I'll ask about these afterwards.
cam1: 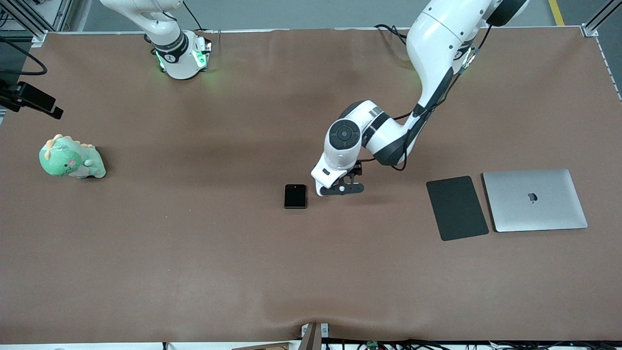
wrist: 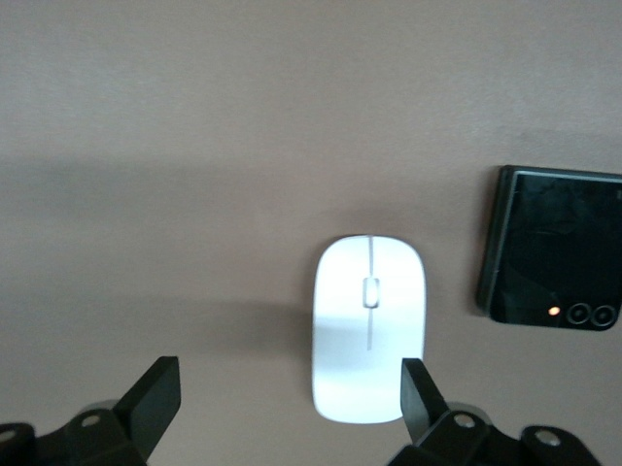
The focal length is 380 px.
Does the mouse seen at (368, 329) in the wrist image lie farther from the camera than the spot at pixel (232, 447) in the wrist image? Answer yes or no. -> No
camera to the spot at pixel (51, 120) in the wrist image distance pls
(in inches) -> 7.6 inches
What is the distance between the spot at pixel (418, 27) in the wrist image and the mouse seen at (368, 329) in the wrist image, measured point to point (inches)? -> 6.0 inches
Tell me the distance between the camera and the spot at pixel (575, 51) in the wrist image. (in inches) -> 7.2 inches
